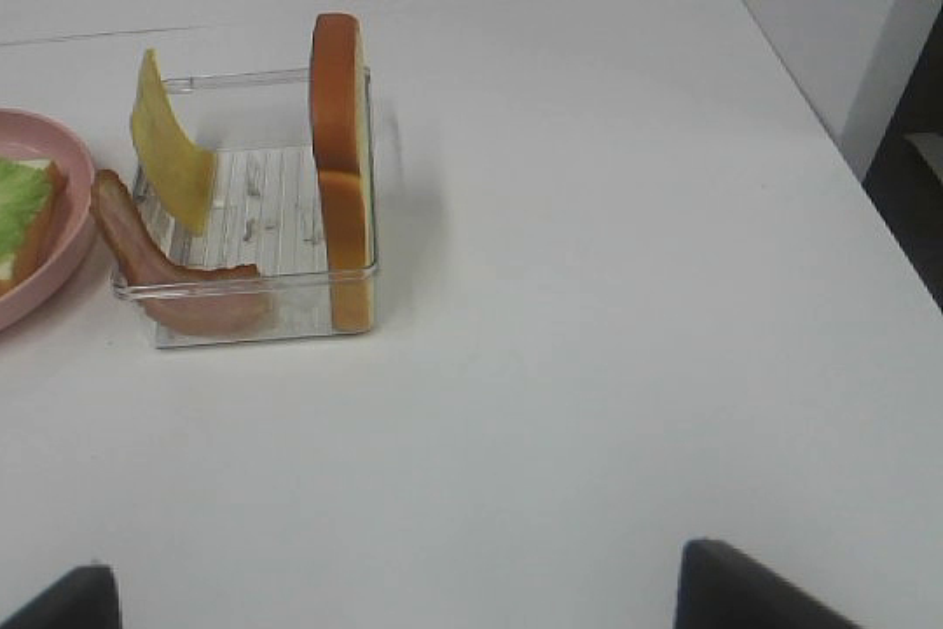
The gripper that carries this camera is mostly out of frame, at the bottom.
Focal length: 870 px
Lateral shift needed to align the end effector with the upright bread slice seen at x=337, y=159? Left: 1.4 cm.
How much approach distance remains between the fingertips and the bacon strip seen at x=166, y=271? Roughly 32.3 cm.
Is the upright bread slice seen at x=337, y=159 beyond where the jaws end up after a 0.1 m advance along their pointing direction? Yes.
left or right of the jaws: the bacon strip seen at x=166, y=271 Left.
